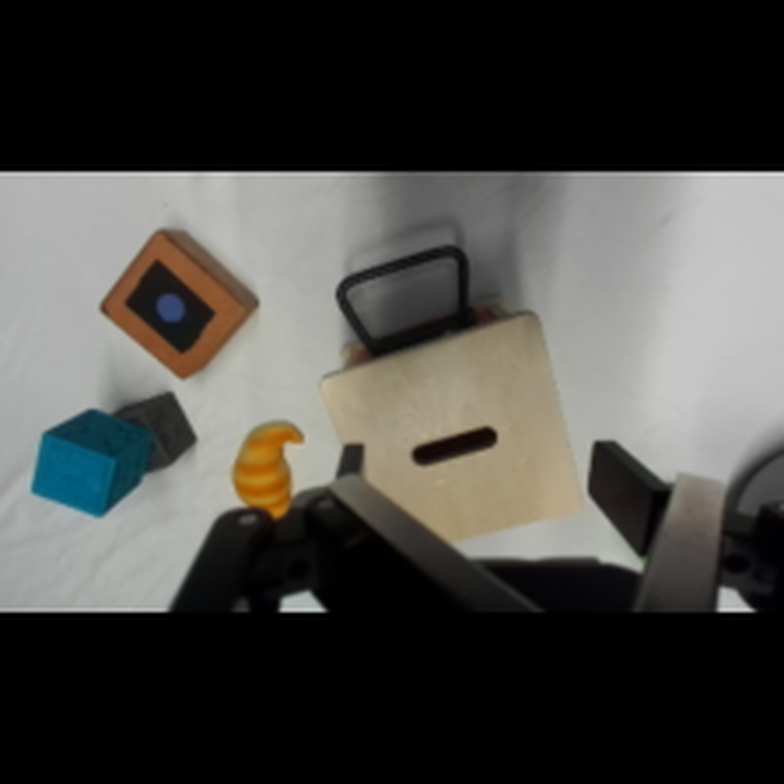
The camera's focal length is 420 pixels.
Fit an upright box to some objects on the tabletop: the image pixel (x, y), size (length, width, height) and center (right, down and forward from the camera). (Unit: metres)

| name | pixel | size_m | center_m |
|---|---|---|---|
| blue cube | [92, 460] | [0.066, 0.066, 0.099] | [-0.243, 0.048, 0.377] |
| dark gray cube | [162, 418] | [0.061, 0.031, 0.048] | [-0.214, 0.033, 0.398] |

